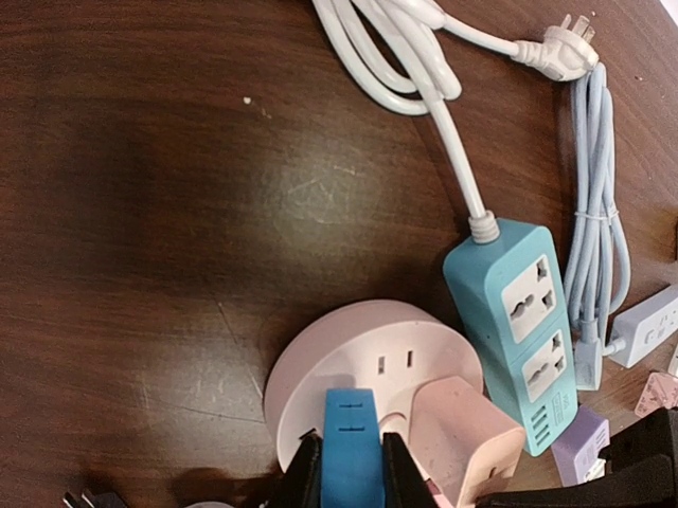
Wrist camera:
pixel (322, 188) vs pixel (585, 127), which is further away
pixel (585, 127)
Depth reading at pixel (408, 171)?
about 15.4 centimetres
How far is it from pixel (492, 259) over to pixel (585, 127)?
about 11.1 centimetres
